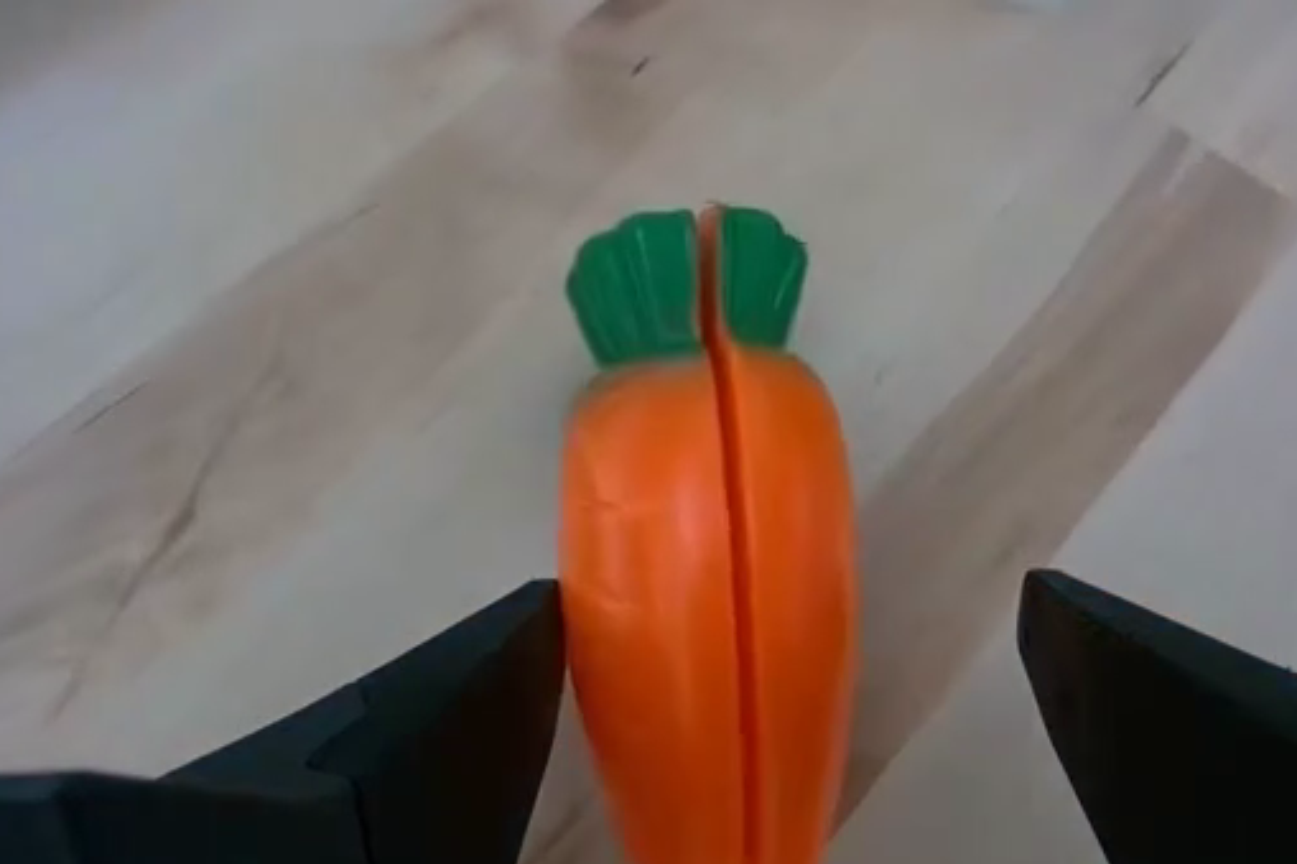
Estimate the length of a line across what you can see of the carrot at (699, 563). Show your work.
Real span ≈ 3.4 cm
Edge pixels: (562, 567), (852, 559)
Apparent span = √((852 − 562)² + (567 − 559)²) = 290 px
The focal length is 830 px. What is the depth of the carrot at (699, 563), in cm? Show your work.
Depth = focal length × real span ÷ apparent span = 830 × 3.4 ÷ 290 = 9.7 cm
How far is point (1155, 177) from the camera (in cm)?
15.3
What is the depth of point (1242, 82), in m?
0.161
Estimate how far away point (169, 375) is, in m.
0.135
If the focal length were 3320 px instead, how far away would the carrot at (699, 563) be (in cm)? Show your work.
Depth = focal length × real span ÷ apparent span = 3320 × 3.4 ÷ 290 = 38.9 cm
